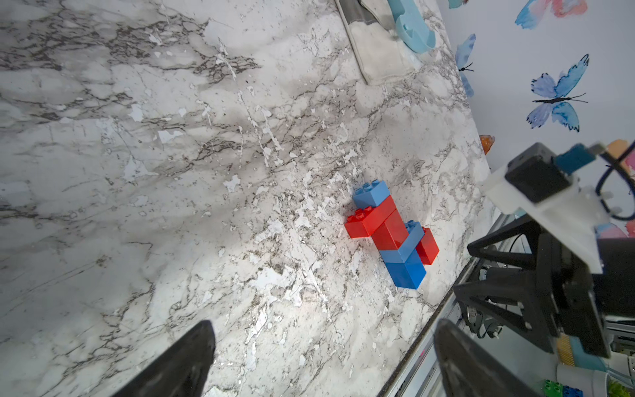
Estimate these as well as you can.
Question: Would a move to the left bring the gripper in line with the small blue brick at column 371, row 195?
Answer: nope

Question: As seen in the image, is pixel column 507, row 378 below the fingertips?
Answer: yep

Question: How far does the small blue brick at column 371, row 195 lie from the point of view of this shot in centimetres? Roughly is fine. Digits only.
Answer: 26

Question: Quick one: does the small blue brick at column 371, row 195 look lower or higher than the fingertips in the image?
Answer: higher

